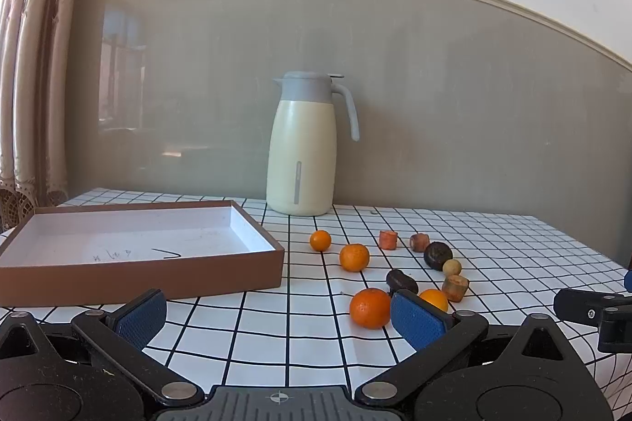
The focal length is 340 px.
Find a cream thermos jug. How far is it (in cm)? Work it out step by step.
Pixel: (303, 146)
Endpoints: (307, 216), (320, 73)
Size in pixels = √((320 - 307)² + (216 - 73)²) = 144 px
Real size ≈ 27.2 cm
Depth = focal length × real size / size in pixels = 340 × 27.2 / 144 = 64.2 cm
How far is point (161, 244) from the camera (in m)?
0.468
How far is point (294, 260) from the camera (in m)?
0.462
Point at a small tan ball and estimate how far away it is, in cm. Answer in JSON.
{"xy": [452, 268], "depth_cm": 41.3}
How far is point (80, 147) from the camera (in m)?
0.768
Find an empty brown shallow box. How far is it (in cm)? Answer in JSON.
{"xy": [134, 277], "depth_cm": 31.6}
